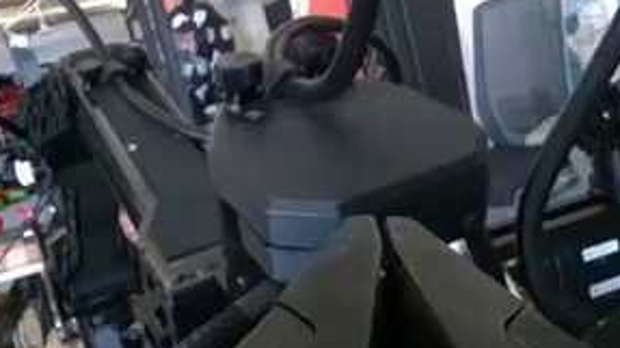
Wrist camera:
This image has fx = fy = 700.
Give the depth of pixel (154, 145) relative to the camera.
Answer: 0.33 metres.
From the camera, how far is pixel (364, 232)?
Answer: 0.10 metres.
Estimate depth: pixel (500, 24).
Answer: 2.71 metres.
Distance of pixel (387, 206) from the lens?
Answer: 0.16 metres.
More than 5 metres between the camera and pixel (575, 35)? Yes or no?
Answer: No.
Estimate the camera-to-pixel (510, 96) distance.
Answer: 2.65 metres.
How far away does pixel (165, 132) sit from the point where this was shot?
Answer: 0.34 metres.
